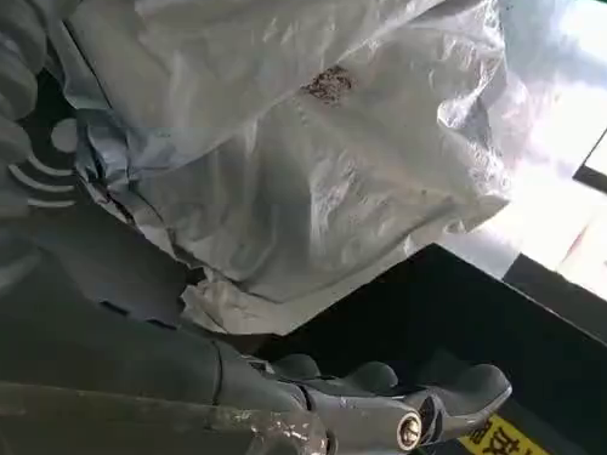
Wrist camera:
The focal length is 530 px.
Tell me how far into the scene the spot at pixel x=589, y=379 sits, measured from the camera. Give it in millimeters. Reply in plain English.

The depth of the spot at pixel x=589, y=379 is 197 millimeters.

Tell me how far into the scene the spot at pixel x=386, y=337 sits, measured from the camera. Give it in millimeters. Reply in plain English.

The depth of the spot at pixel x=386, y=337 is 245 millimeters.

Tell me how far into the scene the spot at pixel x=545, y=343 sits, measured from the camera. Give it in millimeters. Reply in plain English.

The depth of the spot at pixel x=545, y=343 is 211 millimeters.

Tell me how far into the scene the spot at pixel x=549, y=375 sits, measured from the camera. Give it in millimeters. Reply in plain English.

The depth of the spot at pixel x=549, y=375 is 205 millimeters.

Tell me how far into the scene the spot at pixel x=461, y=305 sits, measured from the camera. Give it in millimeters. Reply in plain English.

The depth of the spot at pixel x=461, y=305 is 236 millimeters.

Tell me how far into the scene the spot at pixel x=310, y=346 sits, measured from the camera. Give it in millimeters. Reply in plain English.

The depth of the spot at pixel x=310, y=346 is 262 millimeters.

